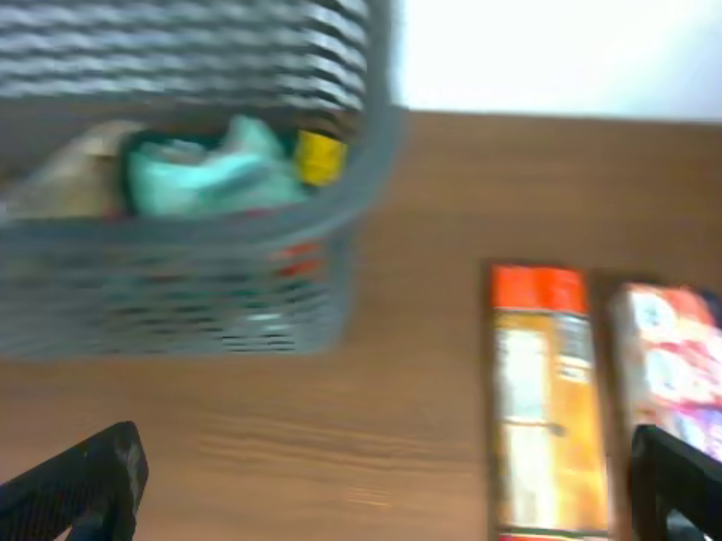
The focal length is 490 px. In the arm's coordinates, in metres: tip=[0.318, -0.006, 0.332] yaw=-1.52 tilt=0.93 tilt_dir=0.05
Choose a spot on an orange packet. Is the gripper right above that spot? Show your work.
Orange packet: at (549, 392)
Spot straight below the gripper: (389, 514)
Error right in the picture ≈ 0.134 m
Error up in the picture ≈ 0.091 m
Picture right, in the arm's axes = (cos(yaw), sin(yaw)) = (cos(-1.52), sin(-1.52)) = (0.051, -0.999)
Picture up, in the arm's axes = (-sin(yaw), cos(yaw)) = (0.999, 0.051)
Move = error right · picture right + error up · picture up = 0.134 · (0.051, -0.999) + 0.091 · (0.999, 0.051) = (0.098, -0.129) m
Goal = tip + move = (0.318, -0.006) + (0.098, -0.129) = (0.416, -0.135) m
Length of the move = √(0.098² + (-0.129)²) = 0.162 m
Lined up (within 0.02 m)? 0.162 ≥ 0.02, so no
